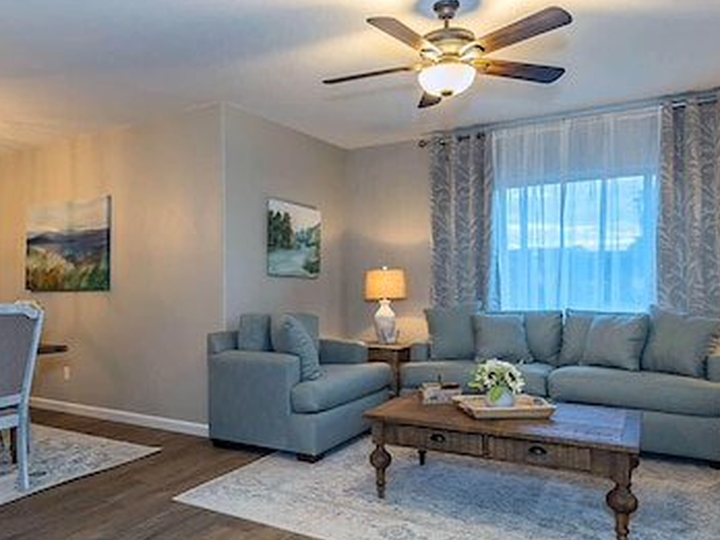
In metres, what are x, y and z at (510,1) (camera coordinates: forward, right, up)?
(3.03, 0.72, 1.30)

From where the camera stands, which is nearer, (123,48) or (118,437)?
(123,48)

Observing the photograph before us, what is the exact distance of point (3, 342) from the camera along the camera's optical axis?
9.62 ft

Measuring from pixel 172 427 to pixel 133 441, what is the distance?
0.40 meters

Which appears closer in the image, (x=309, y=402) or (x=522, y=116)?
(x=309, y=402)

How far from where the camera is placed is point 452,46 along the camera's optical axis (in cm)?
289

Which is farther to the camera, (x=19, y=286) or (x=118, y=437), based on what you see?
(x=19, y=286)

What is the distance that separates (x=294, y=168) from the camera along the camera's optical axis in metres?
5.27

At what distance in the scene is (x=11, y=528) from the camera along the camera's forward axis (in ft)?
8.34

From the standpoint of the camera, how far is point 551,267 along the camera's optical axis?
16.4 feet

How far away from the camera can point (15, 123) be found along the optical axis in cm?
471

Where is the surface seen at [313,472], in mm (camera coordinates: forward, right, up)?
(3425, -293, -1252)

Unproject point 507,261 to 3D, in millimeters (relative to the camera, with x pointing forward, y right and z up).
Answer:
(5180, 1283, 51)

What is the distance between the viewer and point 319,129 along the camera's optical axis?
531 centimetres

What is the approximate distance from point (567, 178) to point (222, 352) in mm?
3142

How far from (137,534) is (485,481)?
6.30ft

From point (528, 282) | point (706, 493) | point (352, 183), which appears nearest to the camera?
point (706, 493)

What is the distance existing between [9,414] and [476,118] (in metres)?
4.17

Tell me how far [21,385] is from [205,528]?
142 centimetres

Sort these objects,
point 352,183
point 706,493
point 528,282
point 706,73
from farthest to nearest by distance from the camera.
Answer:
1. point 352,183
2. point 528,282
3. point 706,73
4. point 706,493

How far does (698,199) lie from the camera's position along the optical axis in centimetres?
446

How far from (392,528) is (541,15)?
7.74 ft

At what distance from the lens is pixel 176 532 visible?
2534mm
